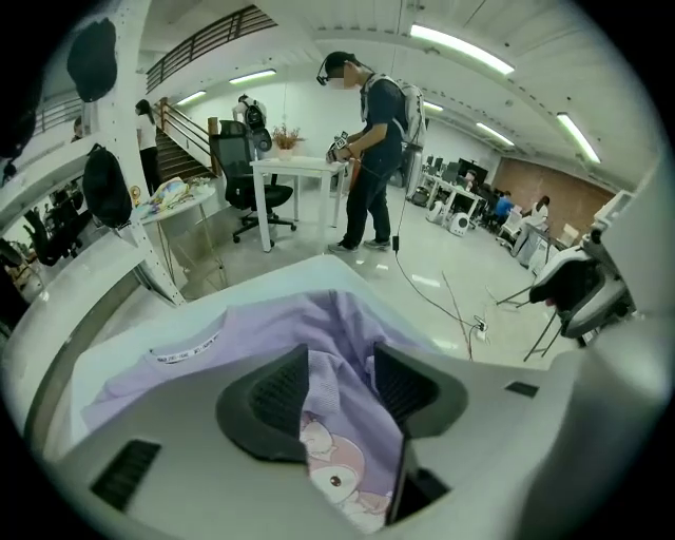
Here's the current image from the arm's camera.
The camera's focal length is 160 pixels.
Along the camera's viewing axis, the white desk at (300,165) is 0.88 m out.
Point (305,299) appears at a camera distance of 0.25 m.
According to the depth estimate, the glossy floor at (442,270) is 1.55 m from the camera.
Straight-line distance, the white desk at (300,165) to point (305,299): 0.97 m.
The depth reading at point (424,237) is 2.09 m.
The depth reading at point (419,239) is 2.01 m.
